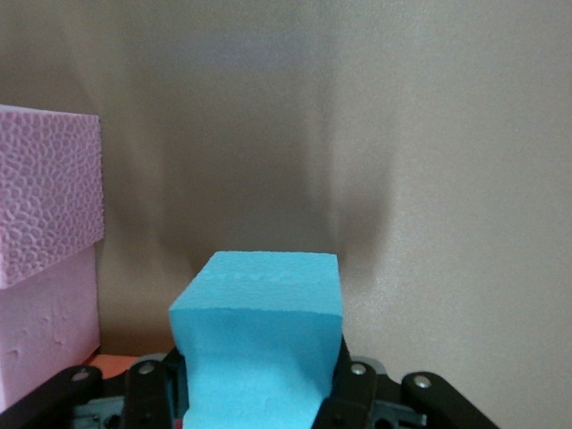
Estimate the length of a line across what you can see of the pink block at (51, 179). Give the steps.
Real size ≈ 5.9 cm
Opposite edges: (51, 113), (51, 264)
Apparent size = 264 - 113 = 151 px
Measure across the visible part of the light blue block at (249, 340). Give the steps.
Real size ≈ 5.6 cm
Opposite edges: (175, 340), (340, 340)
Apparent size = 340 - 175 = 165 px
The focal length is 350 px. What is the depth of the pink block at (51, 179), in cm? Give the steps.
Distance from the camera = focal length · real size / apparent size = 350 · 5.9 / 151 = 13.7 cm
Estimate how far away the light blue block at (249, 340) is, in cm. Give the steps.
Distance from the camera = focal length · real size / apparent size = 350 · 5.6 / 165 = 11.9 cm
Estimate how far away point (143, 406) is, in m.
0.088
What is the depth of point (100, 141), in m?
0.162
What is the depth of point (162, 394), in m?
0.094
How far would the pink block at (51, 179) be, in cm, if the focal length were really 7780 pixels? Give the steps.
Distance from the camera = focal length · real size / apparent size = 7780 · 5.9 / 151 = 304.0 cm
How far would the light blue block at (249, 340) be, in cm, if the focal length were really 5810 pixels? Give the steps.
Distance from the camera = focal length · real size / apparent size = 5810 · 5.6 / 165 = 197.2 cm
